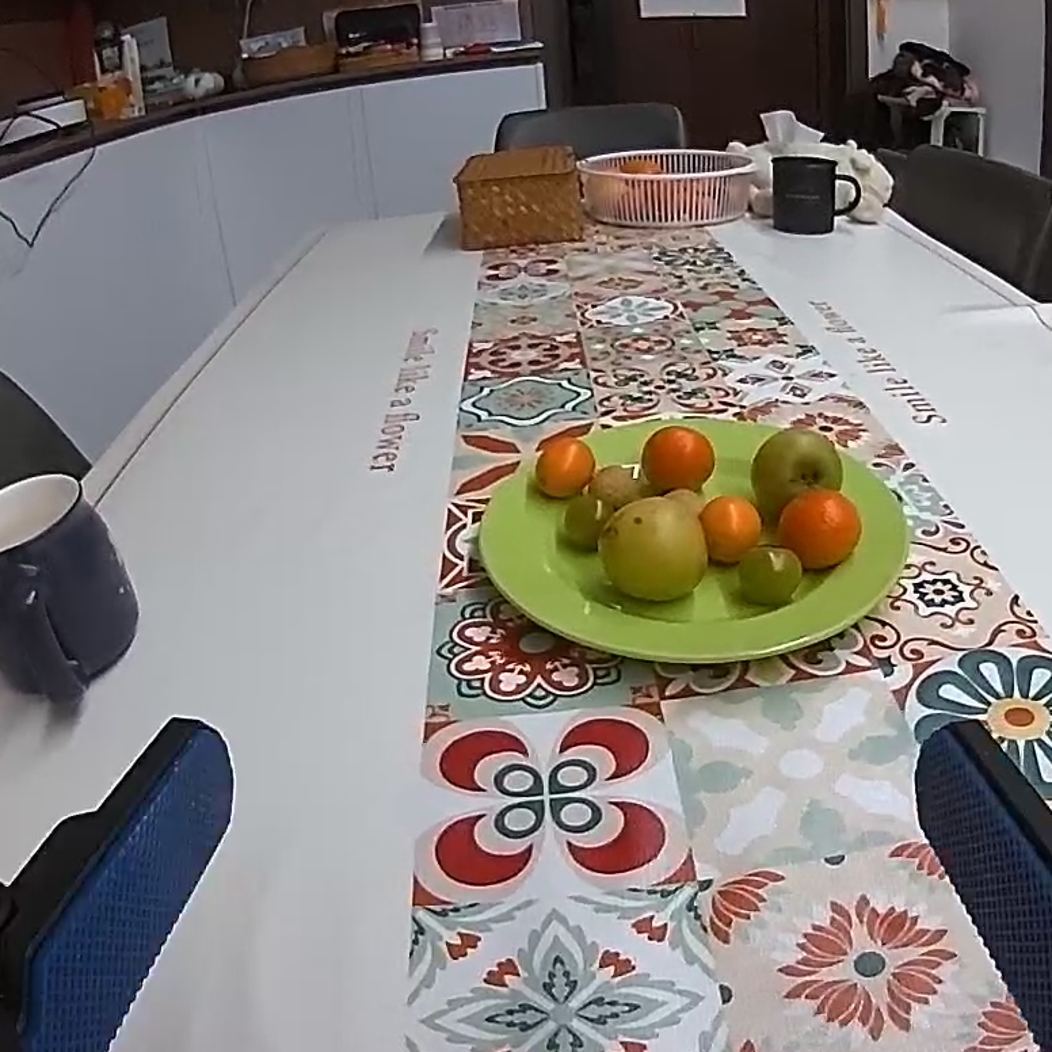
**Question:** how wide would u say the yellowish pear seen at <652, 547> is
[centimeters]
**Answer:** ~4.9 centimeters.

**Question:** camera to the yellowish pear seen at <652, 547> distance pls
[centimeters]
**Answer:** ~37.1 centimeters.

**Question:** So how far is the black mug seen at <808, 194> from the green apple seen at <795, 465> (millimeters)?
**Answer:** ~721 millimeters.

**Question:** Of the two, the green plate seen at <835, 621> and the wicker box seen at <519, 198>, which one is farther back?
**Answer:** The wicker box.

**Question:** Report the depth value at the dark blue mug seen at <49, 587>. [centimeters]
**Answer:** ~33.8 centimeters.

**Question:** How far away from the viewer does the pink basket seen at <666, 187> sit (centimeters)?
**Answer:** ~104.5 centimeters.

